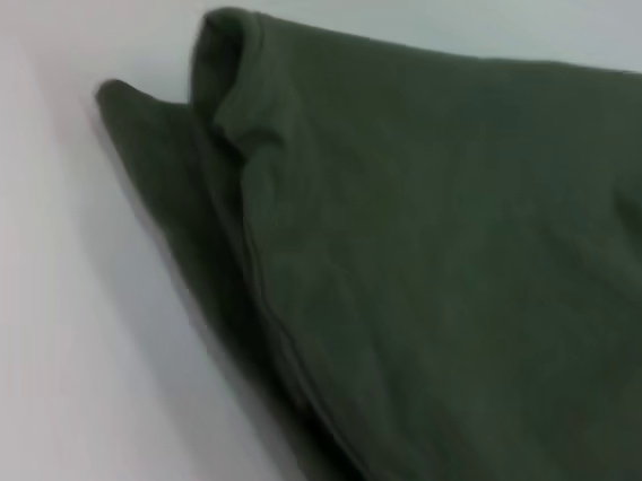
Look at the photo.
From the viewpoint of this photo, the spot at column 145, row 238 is 0.23 m away.
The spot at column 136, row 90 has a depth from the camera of 0.27 m.
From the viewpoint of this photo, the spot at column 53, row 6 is 0.28 m away.
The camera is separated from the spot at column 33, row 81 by 0.25 m.
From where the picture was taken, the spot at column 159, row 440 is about 0.19 m away.
